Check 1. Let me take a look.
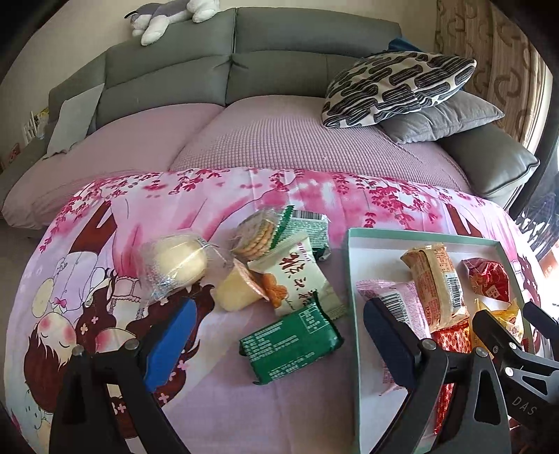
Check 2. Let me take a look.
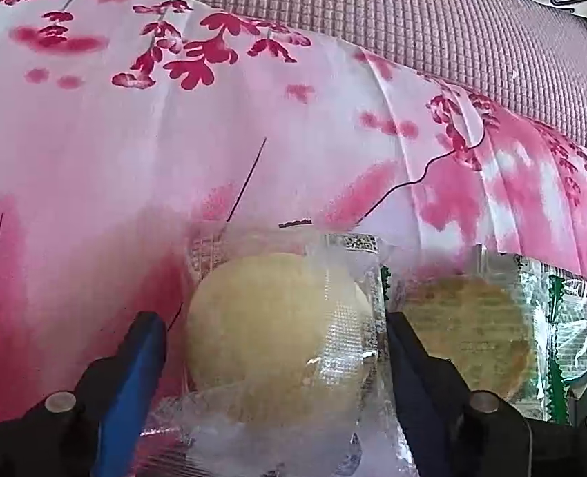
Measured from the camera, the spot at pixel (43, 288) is 119mm away.
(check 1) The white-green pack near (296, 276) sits 188mm from the camera.
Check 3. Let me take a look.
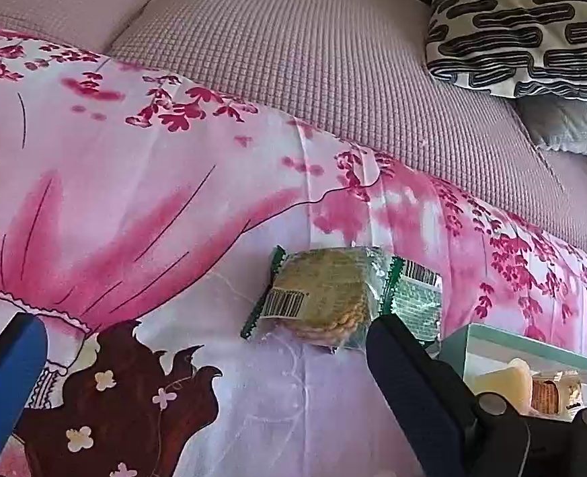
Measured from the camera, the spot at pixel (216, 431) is 179mm away.
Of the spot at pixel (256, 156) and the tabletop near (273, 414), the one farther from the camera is the spot at pixel (256, 156).
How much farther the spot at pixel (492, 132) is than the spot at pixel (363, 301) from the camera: 229mm.
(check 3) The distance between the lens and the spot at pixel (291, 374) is 210mm.
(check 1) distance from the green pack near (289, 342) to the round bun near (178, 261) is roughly 112mm
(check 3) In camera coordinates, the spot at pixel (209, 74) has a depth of 349mm.
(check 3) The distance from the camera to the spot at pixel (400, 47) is 461mm.
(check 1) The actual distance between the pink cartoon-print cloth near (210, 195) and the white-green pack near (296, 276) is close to 177mm.
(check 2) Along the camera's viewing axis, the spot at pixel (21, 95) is 141mm out.
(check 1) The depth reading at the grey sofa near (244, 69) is 654mm.
